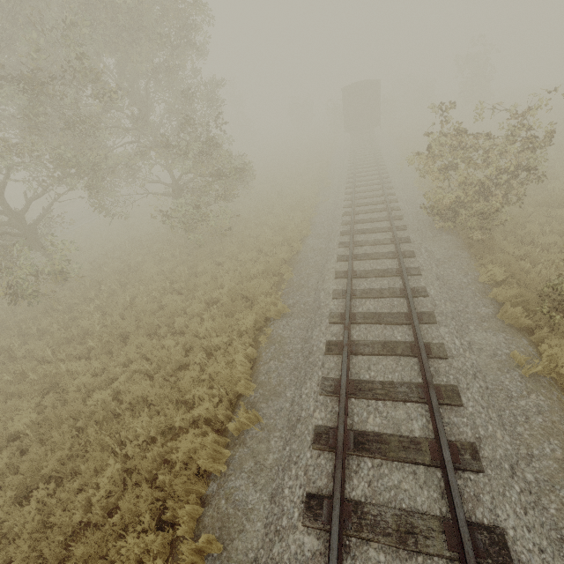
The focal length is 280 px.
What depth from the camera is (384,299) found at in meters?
7.63

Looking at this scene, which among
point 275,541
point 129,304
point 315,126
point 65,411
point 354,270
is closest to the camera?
point 275,541

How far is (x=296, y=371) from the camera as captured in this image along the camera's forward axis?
6.39 metres

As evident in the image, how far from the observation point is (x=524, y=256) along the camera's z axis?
29.5 ft

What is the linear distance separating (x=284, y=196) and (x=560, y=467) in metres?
17.8

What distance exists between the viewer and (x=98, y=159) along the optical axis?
35.0 feet

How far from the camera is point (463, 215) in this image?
8930 mm

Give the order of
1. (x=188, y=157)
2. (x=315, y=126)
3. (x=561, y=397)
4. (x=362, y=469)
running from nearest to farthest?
(x=362, y=469) → (x=561, y=397) → (x=188, y=157) → (x=315, y=126)

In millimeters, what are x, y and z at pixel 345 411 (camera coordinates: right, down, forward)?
(1162, 2364, 5129)

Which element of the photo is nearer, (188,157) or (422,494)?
(422,494)

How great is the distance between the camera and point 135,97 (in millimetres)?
12898

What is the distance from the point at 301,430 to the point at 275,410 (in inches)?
30.4

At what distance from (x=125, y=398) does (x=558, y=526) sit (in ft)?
25.8

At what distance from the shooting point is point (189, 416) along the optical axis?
628 cm

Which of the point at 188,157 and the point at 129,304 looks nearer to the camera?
the point at 129,304

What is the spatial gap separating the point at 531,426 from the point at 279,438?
4162 mm

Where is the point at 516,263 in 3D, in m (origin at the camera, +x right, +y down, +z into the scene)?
(6.97, -0.54, 8.37)

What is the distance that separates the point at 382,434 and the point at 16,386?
9859 mm

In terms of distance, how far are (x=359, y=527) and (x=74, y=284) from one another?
14923 mm

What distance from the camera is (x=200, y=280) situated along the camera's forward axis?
1087cm

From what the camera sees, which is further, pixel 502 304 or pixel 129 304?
pixel 129 304
